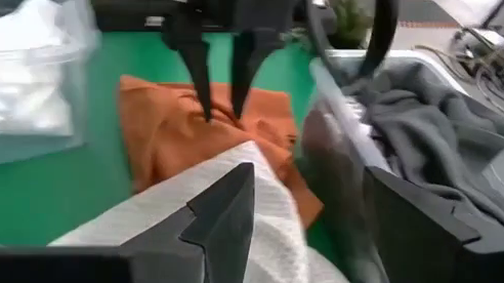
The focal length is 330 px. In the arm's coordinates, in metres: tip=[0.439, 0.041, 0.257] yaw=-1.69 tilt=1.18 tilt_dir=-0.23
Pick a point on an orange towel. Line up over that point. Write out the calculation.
Orange towel: pixel (171, 139)
Where the gripper would land: below the image
Gap right in the image ≈ -0.079 m
Gap up in the image ≈ 0.164 m
Image right, in the arm's axes = (cos(yaw), sin(yaw)) = (cos(-1.69), sin(-1.69)) = (-0.119, -0.993)
Image up, in the arm's axes = (-sin(yaw), cos(yaw)) = (0.993, -0.119)
Move = gap right × image right + gap up × image up = -0.079 × (-0.119, -0.993) + 0.164 × (0.993, -0.119) = (0.172, 0.059) m
Target = tip + move = (0.439, 0.041) + (0.172, 0.059) = (0.611, 0.100) m
Distance to move = √(0.172² + 0.059²) = 0.182 m
Lined up before moving (within 0.02 m)? 0.182 ≥ 0.02, so no
